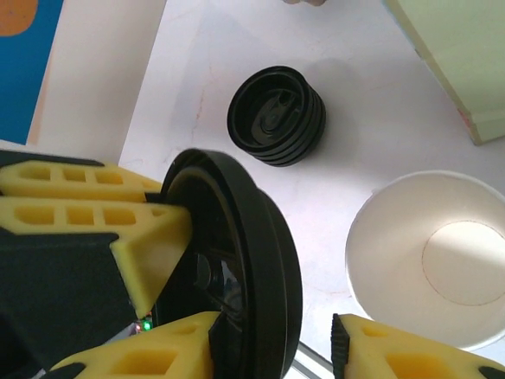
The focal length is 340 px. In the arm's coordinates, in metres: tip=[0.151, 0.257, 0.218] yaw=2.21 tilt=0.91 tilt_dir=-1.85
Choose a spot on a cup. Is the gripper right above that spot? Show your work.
Cup: at (443, 261)
Going straight down, the gripper lands at: (279, 329)
Error right in the picture ≈ -0.003 m
Error up in the picture ≈ 0.028 m
Picture right, in the arm's axes = (cos(yaw), sin(yaw)) = (cos(2.21), sin(2.21)) = (-0.597, 0.803)
Picture up, in the arm's axes = (-sin(yaw), cos(yaw)) = (-0.803, -0.597)
Move = error right × picture right + error up × picture up = -0.003 × (-0.597, 0.803) + 0.028 × (-0.803, -0.597) = (-0.021, -0.019) m
New position = tip + move = (0.151, 0.257) + (-0.021, -0.019) = (0.130, 0.238) m
Length of the move = √((-0.021)² + (-0.019)²) = 0.028 m
Lined up (within 0.02 m)? 0.028 ≥ 0.02, so no
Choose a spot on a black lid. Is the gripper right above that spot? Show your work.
Black lid: at (278, 114)
Going straight down, the gripper lands at: (279, 329)
Error right in the picture ≈ -0.131 m
Error up in the picture ≈ 0.173 m
Picture right, in the arm's axes = (cos(yaw), sin(yaw)) = (cos(2.21), sin(2.21)) = (-0.597, 0.803)
Picture up, in the arm's axes = (-sin(yaw), cos(yaw)) = (-0.803, -0.597)
Move = error right × picture right + error up × picture up = -0.131 × (-0.597, 0.803) + 0.173 × (-0.803, -0.597) = (-0.061, -0.208) m
New position = tip + move = (0.151, 0.257) + (-0.061, -0.208) = (0.090, 0.049) m
Length of the move = √((-0.061)² + (-0.208)²) = 0.217 m
Lined up (within 0.02 m)? 0.217 ≥ 0.02, so no
